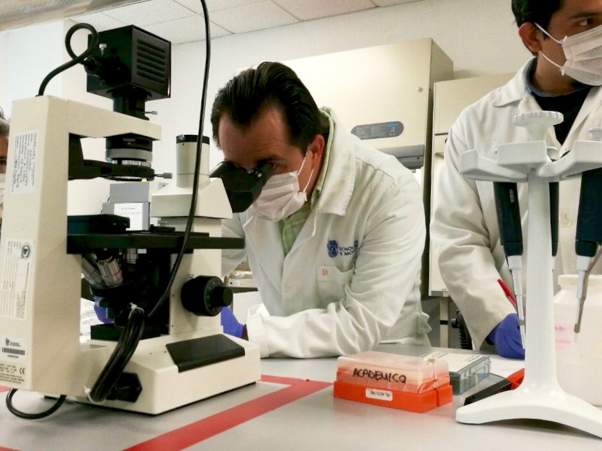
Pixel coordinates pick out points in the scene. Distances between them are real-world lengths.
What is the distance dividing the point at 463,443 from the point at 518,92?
3.97 ft

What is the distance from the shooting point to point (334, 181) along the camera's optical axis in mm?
1496

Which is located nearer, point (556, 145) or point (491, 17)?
point (556, 145)

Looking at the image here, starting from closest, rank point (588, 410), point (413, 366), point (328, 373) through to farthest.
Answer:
1. point (588, 410)
2. point (413, 366)
3. point (328, 373)

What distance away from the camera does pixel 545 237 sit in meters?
0.72

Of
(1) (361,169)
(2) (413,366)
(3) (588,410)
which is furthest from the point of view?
(1) (361,169)

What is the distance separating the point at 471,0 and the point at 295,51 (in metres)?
1.21

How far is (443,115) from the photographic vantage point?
10.4 feet

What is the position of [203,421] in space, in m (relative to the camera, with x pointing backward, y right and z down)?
(-0.71, -0.12, 0.24)

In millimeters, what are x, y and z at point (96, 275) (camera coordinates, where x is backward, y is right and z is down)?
(-752, -268, 65)

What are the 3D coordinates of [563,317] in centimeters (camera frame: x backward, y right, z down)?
(-82, 36, 12)

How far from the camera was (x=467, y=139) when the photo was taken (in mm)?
1681

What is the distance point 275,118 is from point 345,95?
2212 millimetres

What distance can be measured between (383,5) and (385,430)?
3.64 metres

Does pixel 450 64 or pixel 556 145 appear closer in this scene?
pixel 556 145

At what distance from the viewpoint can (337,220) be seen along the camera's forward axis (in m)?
1.51

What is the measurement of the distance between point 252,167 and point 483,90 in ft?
7.28

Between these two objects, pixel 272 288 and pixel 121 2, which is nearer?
pixel 121 2

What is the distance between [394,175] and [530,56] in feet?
7.51

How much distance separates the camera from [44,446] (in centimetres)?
60

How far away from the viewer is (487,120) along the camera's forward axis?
165 cm

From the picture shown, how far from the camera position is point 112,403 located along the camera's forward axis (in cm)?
74

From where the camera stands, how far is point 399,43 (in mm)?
3344
